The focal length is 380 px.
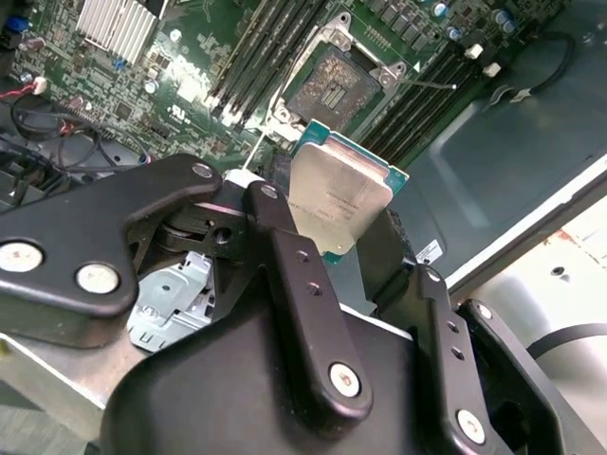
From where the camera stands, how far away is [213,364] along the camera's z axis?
61mm

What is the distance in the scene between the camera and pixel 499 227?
0.676 feet

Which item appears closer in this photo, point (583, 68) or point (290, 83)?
point (583, 68)

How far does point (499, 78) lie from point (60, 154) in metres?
0.363

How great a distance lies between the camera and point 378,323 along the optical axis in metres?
0.092

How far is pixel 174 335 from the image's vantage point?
1.116 feet

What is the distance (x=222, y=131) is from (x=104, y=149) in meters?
0.114

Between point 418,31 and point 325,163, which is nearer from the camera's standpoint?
point 325,163

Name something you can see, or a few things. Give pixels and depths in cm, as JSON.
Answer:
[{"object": "chip", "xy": [341, 190], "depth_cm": 14.5}]

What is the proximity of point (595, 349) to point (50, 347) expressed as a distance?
15.72 inches

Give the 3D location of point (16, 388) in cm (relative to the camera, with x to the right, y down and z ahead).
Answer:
(-4.7, 2.7, 6.2)

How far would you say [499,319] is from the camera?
0.113m

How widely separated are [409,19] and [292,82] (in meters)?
0.095

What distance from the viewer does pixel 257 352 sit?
6.7 centimetres

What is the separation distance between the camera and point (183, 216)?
3.87 inches

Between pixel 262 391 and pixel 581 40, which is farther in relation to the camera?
pixel 581 40

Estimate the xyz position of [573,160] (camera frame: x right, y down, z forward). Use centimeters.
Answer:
(13.9, -3.3, 19.1)

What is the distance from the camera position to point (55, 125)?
31.2 cm
